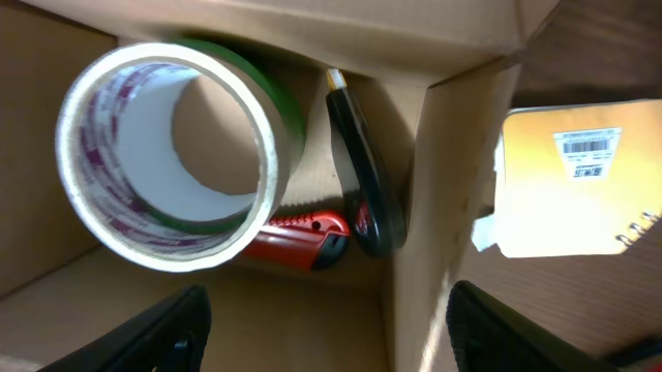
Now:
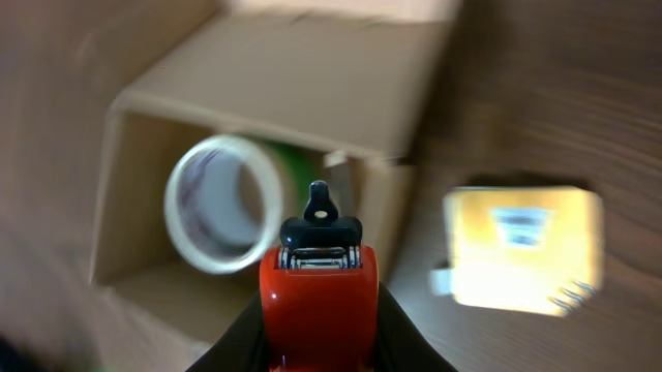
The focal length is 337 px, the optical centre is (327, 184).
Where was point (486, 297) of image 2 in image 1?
[538, 245]
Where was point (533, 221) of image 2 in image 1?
[600, 146]
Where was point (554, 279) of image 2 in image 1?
[621, 214]
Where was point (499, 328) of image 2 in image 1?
[539, 276]
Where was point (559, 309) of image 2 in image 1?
[622, 247]
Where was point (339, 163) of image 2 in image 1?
[333, 89]
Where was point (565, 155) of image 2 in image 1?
[629, 61]
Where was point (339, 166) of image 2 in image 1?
[334, 93]
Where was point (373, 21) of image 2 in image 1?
out of view
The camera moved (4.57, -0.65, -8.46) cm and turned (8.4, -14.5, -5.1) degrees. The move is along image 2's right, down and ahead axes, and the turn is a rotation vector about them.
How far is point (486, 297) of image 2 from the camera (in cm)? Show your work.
Same point in image 1: (538, 245)
Lens distortion: small
Corrected for the turn = (538, 245) rotated by (-8.4, 14.5, 5.1) degrees = (687, 348)
Parallax in x = 687 − 486 = 201 px
Pixels from centre = 687 − 327 = 360 px
Depth = (focal length × move right − pixels from centre × move ahead) / parallax = (337 × 4.57 − 360 × (-8.46)) / 201 = (1540.09 − (-3045.6)) / 201 = 4585.69 / 201 = 22.8 cm
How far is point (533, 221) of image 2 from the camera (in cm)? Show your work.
Same point in image 1: (600, 146)
Lens distortion: small
Corrected for the turn = (600, 146) rotated by (-8.4, 14.5, 5.1) degrees = (783, 228)
Parallax in x = 783 − 533 = 250 px
Pixels from centre = 783 − 327 = 456 px
Depth = (focal length × move right − pixels from centre × move ahead) / parallax = (337 × 4.57 − 456 × (-8.46)) / 250 = (1540.09 − (-3857.76)) / 250 = 5397.85 / 250 = 21.6 cm
